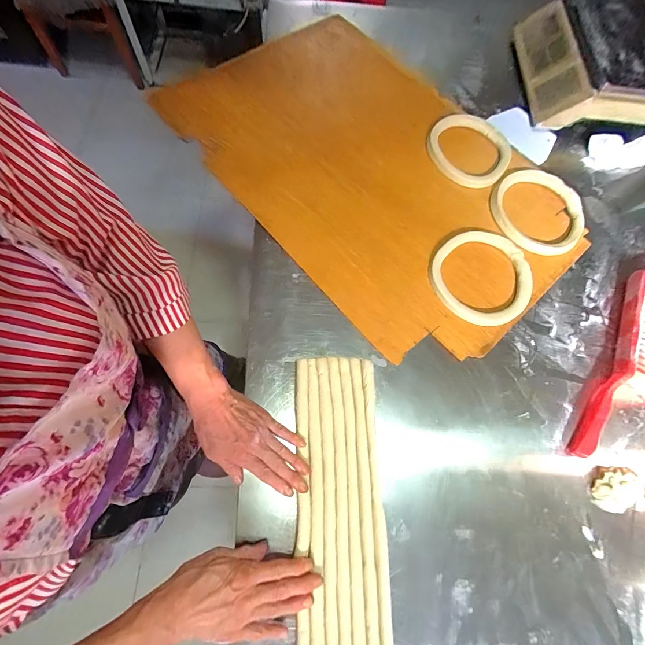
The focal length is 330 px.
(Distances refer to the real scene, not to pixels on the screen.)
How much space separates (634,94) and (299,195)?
0.738 metres

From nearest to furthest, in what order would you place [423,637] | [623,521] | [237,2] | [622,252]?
[423,637] < [623,521] < [622,252] < [237,2]

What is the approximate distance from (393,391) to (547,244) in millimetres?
431

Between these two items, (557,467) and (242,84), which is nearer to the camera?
(557,467)

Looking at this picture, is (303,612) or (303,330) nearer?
(303,612)

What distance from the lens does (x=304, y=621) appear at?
38.7cm

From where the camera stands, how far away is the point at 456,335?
55.1 centimetres

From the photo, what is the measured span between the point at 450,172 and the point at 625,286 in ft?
1.275

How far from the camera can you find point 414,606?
16.56 inches

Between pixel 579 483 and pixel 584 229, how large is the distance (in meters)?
0.475

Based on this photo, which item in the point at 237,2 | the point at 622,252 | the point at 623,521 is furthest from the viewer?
the point at 237,2

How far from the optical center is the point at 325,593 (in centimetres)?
39.7

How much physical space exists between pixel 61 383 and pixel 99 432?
43mm

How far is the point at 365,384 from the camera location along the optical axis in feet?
1.619

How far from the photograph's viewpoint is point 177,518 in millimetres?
1101

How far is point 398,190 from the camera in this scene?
0.625m

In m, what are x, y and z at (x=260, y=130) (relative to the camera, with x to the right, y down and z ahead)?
(-0.125, -0.383, 0.655)

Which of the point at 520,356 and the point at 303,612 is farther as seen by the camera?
the point at 520,356

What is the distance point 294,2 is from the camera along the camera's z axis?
91.1 cm

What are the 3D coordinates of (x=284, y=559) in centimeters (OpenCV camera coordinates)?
(-4.5, 28.6, 39.9)

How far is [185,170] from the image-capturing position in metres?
1.766

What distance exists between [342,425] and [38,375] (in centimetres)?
36.4

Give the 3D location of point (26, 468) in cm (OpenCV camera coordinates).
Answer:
(-15.4, 7.6, 16.9)
